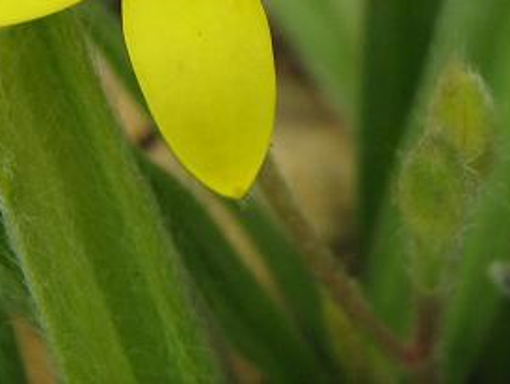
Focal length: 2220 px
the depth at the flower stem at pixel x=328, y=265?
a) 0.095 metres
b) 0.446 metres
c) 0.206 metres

a)

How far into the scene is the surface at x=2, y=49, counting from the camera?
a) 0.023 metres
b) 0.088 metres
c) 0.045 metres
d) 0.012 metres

b)

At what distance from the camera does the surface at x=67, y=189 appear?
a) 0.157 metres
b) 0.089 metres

b)

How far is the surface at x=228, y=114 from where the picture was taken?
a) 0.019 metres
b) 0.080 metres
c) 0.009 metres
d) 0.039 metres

b)

